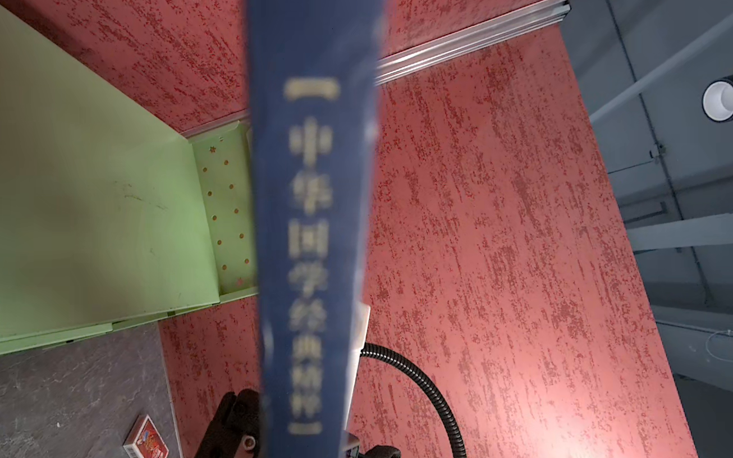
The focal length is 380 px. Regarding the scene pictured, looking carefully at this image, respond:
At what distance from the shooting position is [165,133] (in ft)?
1.286

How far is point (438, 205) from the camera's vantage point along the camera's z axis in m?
0.815

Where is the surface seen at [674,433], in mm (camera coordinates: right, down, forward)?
(535, 342, 774)

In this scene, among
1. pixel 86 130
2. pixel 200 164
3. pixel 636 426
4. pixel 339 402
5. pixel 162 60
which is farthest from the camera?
pixel 636 426

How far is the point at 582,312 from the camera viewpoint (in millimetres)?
792

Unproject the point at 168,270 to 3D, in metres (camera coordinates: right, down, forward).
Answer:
(-0.188, 0.037, 0.329)

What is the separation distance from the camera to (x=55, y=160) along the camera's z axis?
221 mm

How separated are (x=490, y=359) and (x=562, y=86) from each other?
0.518 metres

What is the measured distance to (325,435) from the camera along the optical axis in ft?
0.161

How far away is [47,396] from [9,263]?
0.408 m

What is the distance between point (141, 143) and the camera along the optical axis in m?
0.336

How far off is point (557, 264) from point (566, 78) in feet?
1.109

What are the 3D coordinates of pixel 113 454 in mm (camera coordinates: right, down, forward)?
(-398, 333, 522)

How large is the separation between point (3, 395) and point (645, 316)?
1017mm

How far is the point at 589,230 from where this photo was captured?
2.642ft

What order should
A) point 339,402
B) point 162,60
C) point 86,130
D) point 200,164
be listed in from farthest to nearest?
1. point 162,60
2. point 200,164
3. point 86,130
4. point 339,402

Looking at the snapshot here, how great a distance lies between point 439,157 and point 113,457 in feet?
2.550

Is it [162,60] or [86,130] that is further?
[162,60]

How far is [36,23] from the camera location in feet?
1.353

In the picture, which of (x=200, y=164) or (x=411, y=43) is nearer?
(x=200, y=164)

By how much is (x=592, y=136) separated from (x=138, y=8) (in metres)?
0.808

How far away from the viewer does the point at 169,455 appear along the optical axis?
665mm

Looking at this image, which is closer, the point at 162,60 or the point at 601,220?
the point at 162,60
